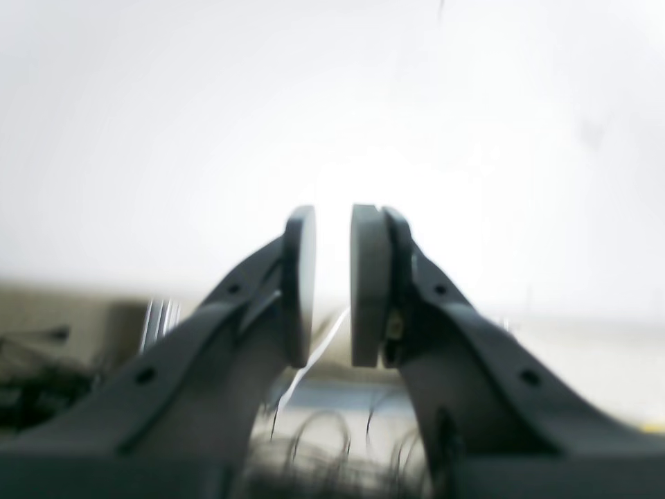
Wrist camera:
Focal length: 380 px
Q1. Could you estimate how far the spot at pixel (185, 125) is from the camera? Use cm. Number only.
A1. 25.1

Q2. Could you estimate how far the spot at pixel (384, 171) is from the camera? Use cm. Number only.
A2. 21.4

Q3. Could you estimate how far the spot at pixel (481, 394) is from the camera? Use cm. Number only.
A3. 6.2

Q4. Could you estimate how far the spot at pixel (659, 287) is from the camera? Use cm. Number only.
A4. 16.8

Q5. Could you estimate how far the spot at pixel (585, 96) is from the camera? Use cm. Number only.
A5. 20.4

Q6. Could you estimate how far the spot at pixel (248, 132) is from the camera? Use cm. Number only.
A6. 24.0

